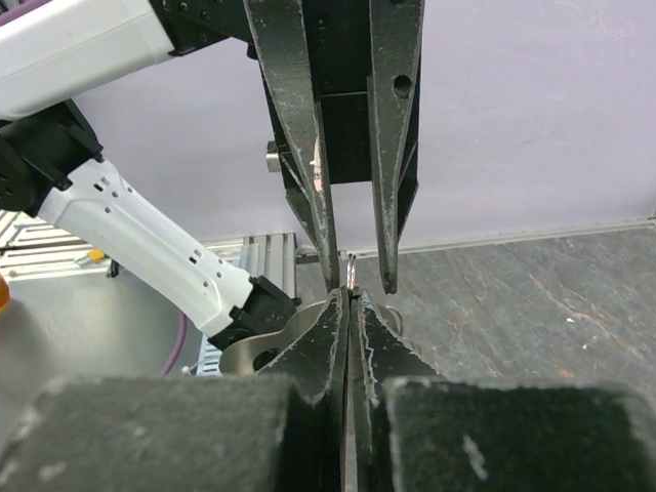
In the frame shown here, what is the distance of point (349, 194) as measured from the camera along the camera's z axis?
76.1 centimetres

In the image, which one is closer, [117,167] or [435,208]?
[117,167]

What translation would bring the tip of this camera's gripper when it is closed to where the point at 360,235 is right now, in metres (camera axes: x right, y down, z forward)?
(0.050, -0.036, 0.630)

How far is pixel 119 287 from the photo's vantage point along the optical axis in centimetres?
71.7

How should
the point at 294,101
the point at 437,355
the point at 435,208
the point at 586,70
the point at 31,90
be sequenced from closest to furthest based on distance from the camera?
the point at 294,101 < the point at 31,90 < the point at 437,355 < the point at 586,70 < the point at 435,208

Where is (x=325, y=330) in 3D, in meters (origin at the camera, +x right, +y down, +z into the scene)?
(0.000, 0.020, 0.107)

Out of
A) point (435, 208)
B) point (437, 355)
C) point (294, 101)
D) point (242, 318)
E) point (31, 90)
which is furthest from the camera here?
point (435, 208)

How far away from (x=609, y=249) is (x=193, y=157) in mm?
690

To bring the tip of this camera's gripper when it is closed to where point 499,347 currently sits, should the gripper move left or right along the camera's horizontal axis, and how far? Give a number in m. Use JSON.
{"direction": "right", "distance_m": 0.219}

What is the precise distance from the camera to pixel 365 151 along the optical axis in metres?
0.22

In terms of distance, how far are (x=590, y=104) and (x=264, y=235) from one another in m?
0.58

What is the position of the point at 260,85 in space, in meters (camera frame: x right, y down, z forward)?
(-0.094, -0.228, 0.637)

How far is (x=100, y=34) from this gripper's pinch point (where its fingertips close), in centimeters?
25.6

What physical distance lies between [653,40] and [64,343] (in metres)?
0.95

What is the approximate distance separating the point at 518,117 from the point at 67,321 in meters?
0.75

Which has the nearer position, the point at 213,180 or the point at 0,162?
the point at 0,162

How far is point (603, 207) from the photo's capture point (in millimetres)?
809

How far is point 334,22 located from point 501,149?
0.62 m

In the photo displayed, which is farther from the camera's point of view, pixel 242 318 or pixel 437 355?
pixel 437 355

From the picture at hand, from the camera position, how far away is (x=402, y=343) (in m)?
0.10

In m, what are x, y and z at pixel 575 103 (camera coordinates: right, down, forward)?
(0.394, -0.228, 0.678)

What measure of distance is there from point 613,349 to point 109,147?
76.4 centimetres

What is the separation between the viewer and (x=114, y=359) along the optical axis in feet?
1.98

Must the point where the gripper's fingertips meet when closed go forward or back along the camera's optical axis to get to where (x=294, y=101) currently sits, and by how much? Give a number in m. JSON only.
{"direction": "forward", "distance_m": 0.024}

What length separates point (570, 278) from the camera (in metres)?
0.66

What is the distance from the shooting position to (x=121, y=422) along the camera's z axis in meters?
0.03

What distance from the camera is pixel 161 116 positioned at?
65.6 centimetres
